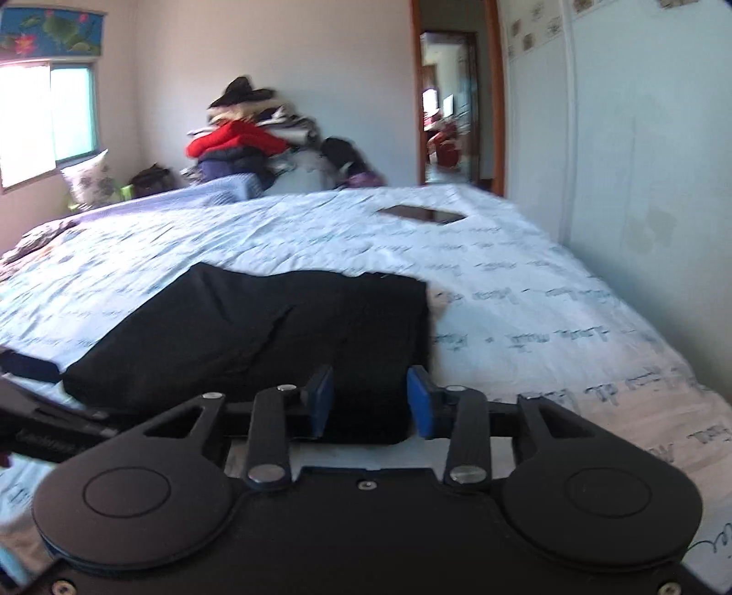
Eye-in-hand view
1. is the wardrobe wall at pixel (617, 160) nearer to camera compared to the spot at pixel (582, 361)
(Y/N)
N
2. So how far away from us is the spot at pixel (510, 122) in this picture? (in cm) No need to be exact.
Approximately 136 cm
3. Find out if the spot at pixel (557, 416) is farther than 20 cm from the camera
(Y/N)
N
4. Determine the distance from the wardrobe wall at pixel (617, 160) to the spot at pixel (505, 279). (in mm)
Approximately 551 mm
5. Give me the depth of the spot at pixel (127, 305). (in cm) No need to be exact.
Approximately 36 cm
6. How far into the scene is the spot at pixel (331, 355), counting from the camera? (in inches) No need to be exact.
Approximately 8 in
